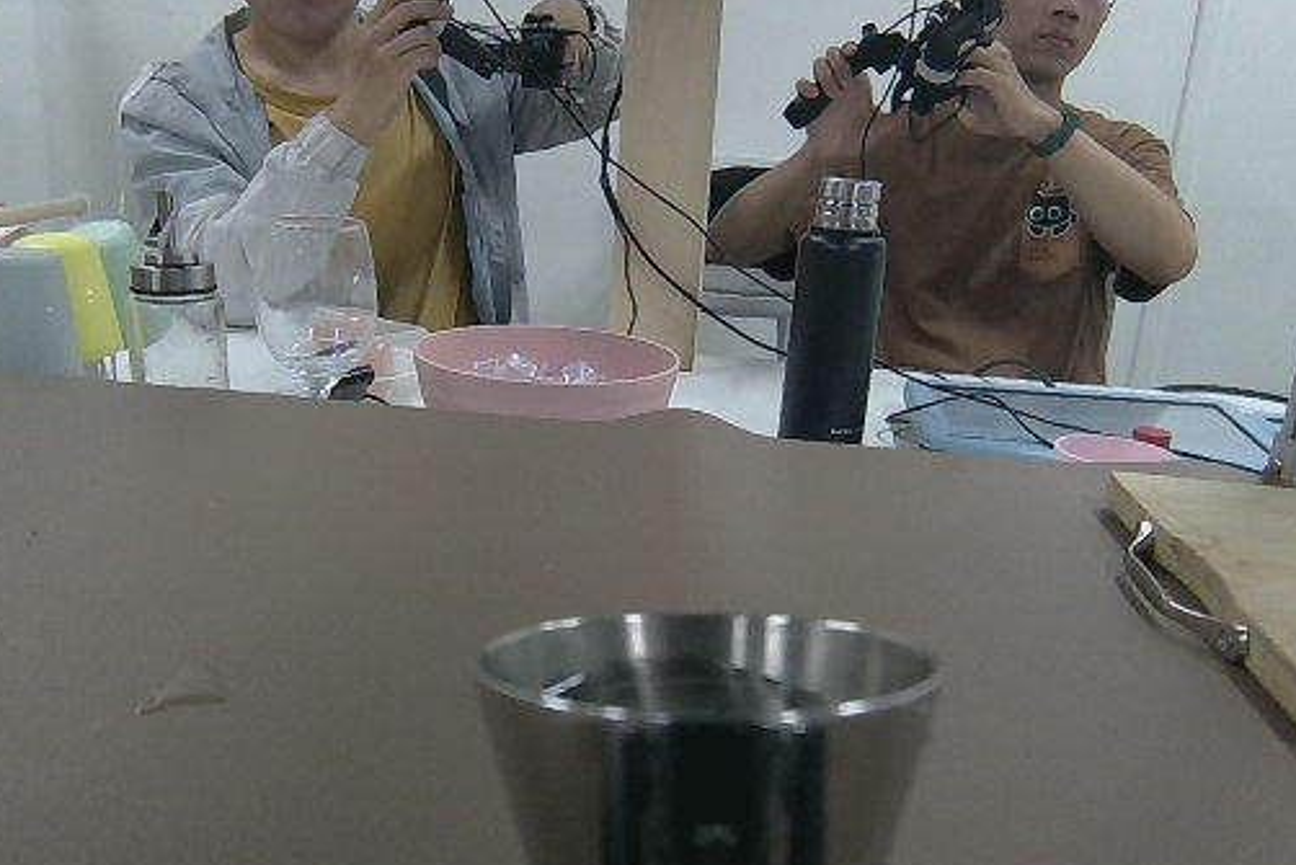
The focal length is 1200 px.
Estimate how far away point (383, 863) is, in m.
0.295
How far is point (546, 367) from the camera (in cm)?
95.1
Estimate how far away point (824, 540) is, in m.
0.525
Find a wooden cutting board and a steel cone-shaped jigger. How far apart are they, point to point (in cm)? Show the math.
Wooden cutting board: at (1240, 540), depth ≈ 50.2 cm
Steel cone-shaped jigger: at (708, 770), depth ≈ 13.2 cm
Difference across the image ≈ 25.5 cm
Depth difference = 50.2 - 13.2 = 37.0 cm
Distance = sqrt(difference across the image^2 + depth difference^2) = sqrt(25.5^2 + 37.0^2) = 44.9 cm
